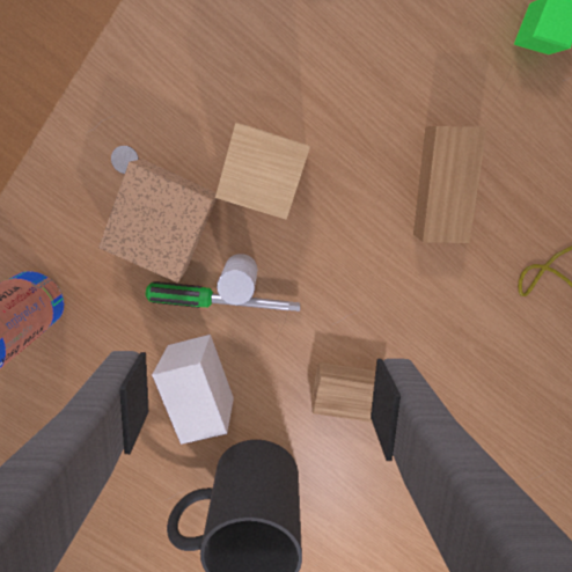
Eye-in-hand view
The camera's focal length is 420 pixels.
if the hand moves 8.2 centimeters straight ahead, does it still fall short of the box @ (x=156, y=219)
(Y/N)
Y

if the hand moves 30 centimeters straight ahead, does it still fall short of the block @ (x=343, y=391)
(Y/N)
N

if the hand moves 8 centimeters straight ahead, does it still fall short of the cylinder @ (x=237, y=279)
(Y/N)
Y

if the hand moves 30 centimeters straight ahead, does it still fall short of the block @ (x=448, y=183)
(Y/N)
N

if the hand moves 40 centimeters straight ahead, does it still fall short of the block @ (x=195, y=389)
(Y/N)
N

